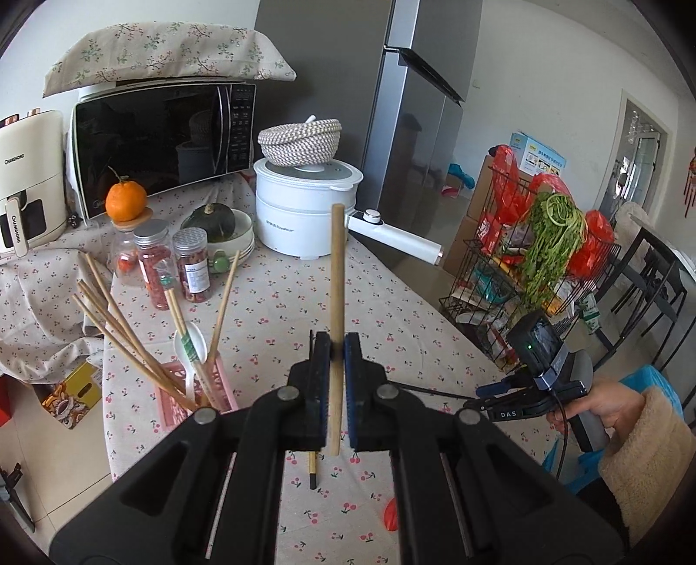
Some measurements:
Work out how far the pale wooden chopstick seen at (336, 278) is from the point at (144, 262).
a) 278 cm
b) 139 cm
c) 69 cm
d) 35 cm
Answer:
d
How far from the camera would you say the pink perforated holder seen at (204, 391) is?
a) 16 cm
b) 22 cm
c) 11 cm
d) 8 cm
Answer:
b
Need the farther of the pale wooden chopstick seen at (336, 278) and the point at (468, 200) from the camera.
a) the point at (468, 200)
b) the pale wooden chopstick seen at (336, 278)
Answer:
a
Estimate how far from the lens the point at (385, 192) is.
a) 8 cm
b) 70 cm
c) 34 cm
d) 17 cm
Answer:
b
